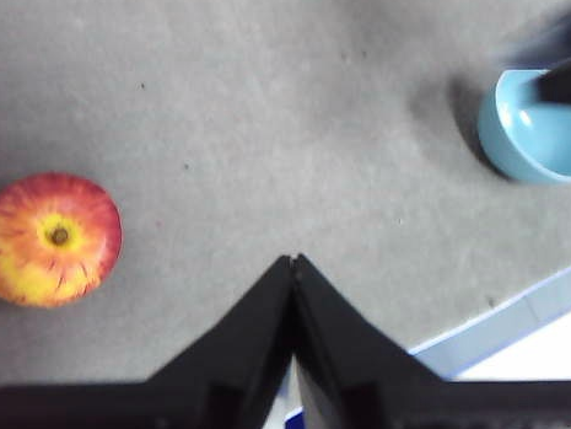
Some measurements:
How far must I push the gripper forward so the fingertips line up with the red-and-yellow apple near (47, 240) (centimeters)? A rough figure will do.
15 centimeters
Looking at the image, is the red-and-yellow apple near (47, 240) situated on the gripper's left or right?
Left
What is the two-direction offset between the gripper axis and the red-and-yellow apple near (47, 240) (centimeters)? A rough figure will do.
Left by 13 centimeters and down by 7 centimeters
